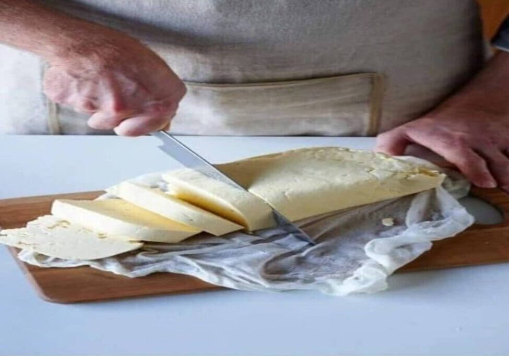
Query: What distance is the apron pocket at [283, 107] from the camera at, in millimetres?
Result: Approximately 1559 millimetres.
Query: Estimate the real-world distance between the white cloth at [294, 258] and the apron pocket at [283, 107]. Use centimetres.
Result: Straight line: 30.2 centimetres.
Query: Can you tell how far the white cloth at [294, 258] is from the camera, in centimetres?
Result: About 128.7 centimetres.
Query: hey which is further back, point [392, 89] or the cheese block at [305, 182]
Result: Point [392, 89] is more distant.
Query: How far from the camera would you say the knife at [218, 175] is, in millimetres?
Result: About 1354 millimetres.
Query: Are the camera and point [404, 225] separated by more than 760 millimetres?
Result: yes
